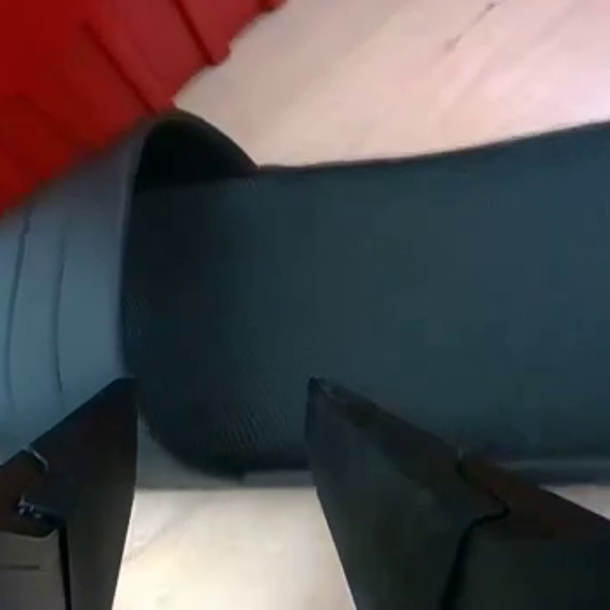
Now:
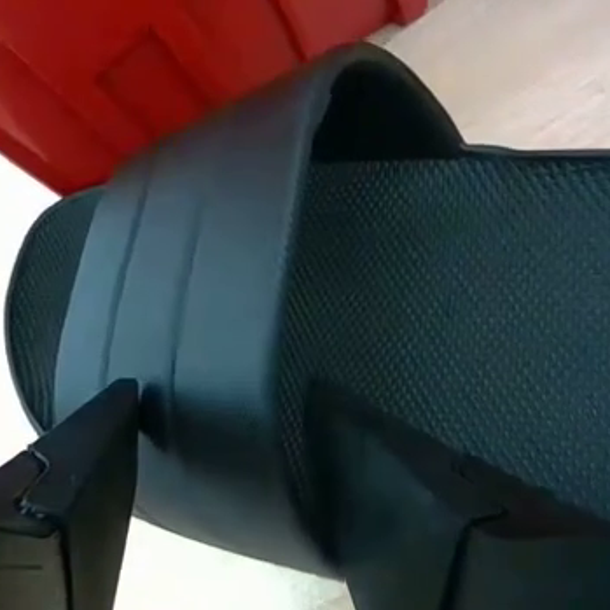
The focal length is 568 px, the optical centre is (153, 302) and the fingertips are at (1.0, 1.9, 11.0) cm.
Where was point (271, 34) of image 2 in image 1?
[115, 88]
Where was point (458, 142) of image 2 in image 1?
[249, 165]
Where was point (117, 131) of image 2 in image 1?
[3, 173]
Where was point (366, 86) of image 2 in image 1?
[173, 134]
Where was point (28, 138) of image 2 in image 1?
out of view
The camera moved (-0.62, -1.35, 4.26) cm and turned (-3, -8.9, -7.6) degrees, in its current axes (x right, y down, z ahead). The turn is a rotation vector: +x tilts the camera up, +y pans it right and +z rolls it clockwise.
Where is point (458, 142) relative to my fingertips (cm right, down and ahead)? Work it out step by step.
Same point in image 1: (249, 165)
Lens distortion: small
With the camera's turn undone = (249, 165) rotated by (3, 8.9, 7.6) degrees = (365, 147)
Disparity in x = 365 - 458 = -93 px
Pixels from centre = 365 - 153 = 212 px
Depth = (focal length · move right - pixels from centre · move ahead) / disparity = (568 · (-0.62) - 212 · 4.26) / (-93) = (-352.16 - 903.12) / (-93) = -1255.28 / (-93) = 13.5 cm
Right of the camera = (x - centre x) · depth / focal length = (458 - 153) · 13.5 / 568 = 7.2 cm
Down from the camera = (y - centre y) · depth / focal length = (142 - 302) · 13.5 / 568 = -3.8 cm
Offset = (right, down, depth) - fingertips = (7.2, -3.8, 13.5) - (1.0, 1.9, 11.0) = (6.2, -5.7, 2.5) cm
Between the fingers? no
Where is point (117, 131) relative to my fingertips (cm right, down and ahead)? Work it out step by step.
Same point in image 1: (3, 173)
Lens distortion: small
With the camera's turn undone = (3, 173) rotated by (3, 8.9, 7.6) degrees = (113, 132)
Disparity in x = 113 - 117 = -4 px, too small to triangulate
Depth ≈ 17.8 cm
Right of the camera = (x - centre x) · depth / focal length = (117 - 153) · 17.8 / 568 = -1.1 cm
Down from the camera = (y - centre y) · depth / focal length = (131 - 302) · 17.8 / 568 = -5.4 cm
Offset = (right, down, depth) - fingertips = (-1.1, -5.4, 17.8) - (1.0, 1.9, 11.0) = (-2.1, -7.3, 6.8) cm
Between the fingers? no
